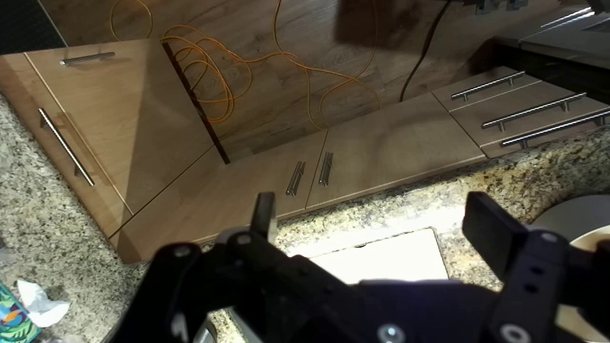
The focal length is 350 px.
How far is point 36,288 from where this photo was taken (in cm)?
91.2

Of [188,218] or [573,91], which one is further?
[188,218]

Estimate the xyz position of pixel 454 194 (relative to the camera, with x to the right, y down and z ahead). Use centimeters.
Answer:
(26.8, 4.1, 63.4)

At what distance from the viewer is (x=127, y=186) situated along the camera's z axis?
3.255ft

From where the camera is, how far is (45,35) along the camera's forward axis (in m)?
1.446

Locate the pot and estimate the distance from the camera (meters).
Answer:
(574,214), 0.564 meters

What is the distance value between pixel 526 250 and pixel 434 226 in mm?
596

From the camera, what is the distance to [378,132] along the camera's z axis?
1.108 metres

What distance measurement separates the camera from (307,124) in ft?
4.978

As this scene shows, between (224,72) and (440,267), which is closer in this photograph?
(440,267)

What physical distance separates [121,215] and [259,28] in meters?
0.881

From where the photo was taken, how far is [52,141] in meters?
0.813

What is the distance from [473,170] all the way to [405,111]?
0.635 metres

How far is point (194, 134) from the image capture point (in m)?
1.407

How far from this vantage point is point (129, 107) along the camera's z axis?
110.0 cm

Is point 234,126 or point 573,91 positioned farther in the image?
point 234,126

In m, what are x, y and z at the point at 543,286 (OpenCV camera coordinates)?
(0.058, 0.028, 0.086)

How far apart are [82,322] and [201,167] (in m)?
0.634
